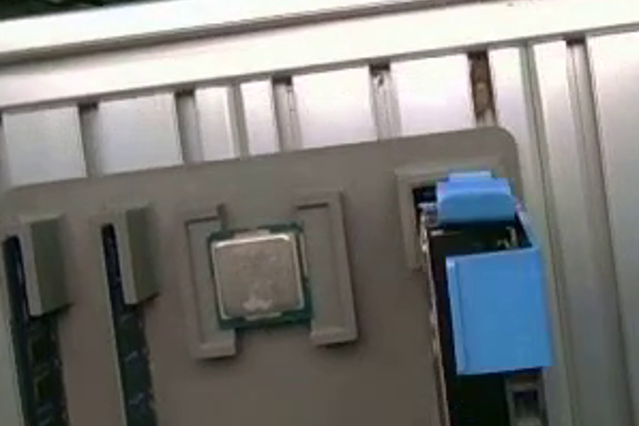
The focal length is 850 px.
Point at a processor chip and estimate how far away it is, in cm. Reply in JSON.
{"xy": [258, 262], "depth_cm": 32.4}
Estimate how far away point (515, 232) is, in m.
0.188
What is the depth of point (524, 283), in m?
0.185
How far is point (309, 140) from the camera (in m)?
0.344
